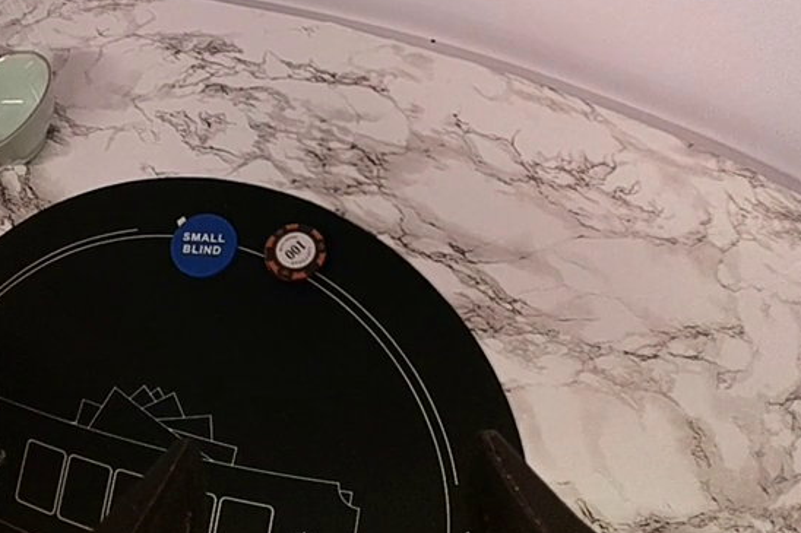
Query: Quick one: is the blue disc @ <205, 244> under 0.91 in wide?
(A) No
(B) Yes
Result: A
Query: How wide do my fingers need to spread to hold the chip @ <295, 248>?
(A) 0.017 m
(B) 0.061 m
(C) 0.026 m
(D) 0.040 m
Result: D
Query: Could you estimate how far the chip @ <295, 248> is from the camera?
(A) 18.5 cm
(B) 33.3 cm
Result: B
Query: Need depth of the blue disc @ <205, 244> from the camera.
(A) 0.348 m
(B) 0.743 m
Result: A
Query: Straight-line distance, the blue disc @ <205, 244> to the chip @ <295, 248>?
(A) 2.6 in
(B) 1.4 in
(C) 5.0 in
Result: A
